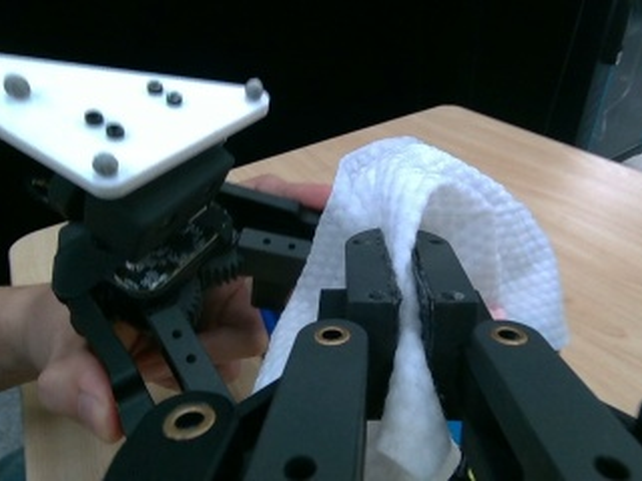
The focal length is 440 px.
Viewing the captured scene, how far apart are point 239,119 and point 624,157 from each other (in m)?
2.004

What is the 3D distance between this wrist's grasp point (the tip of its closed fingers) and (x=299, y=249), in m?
0.069

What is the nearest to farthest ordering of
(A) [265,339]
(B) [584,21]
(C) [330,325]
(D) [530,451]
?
1. (D) [530,451]
2. (C) [330,325]
3. (A) [265,339]
4. (B) [584,21]

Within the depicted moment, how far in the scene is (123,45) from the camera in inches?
35.40

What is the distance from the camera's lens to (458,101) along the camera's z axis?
1.507 metres

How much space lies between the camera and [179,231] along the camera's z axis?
0.162 m

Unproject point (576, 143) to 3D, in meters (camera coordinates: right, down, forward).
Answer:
(0.852, -0.325, 1.378)

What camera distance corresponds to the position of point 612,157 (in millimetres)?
1617

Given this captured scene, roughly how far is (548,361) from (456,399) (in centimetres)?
2.1

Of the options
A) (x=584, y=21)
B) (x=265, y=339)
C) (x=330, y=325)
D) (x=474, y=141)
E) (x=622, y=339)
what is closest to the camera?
(x=330, y=325)

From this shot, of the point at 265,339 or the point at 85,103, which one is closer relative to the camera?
the point at 85,103

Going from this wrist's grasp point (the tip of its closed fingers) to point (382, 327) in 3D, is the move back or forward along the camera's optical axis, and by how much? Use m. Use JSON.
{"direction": "back", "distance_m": 0.036}

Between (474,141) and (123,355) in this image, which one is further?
(474,141)

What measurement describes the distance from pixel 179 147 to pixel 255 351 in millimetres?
120

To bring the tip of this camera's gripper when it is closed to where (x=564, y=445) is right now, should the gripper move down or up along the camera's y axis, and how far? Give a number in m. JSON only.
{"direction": "down", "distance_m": 0.017}

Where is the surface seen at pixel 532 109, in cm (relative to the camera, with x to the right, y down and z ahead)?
(68.5, -42.6, 135.1)

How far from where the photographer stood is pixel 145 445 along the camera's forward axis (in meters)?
0.051

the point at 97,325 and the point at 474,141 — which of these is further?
the point at 474,141

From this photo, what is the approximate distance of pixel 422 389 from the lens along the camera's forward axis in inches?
2.95

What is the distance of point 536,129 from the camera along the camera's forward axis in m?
1.374

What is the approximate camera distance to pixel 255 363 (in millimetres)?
297

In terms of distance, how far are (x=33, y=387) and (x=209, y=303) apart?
0.578 ft

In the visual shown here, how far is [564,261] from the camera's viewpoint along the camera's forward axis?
1.147 ft

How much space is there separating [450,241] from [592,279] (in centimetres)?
28.7

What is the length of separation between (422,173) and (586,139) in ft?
5.273

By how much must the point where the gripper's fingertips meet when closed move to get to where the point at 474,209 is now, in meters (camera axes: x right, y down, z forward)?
(0.020, -0.014, -0.005)

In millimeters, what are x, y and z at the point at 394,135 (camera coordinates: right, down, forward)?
(100, -143, 587)
